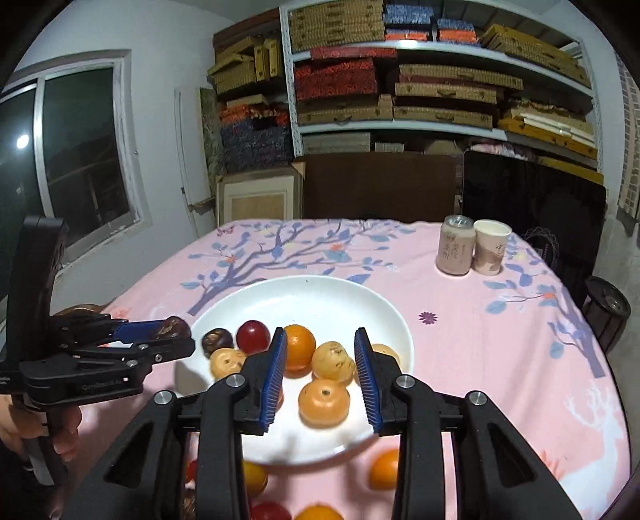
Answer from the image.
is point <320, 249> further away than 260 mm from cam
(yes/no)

yes

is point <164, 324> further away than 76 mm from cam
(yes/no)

yes

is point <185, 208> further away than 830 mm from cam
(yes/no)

yes

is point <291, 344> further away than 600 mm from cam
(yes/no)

no

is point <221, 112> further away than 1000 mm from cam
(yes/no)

yes

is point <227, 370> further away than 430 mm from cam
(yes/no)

no

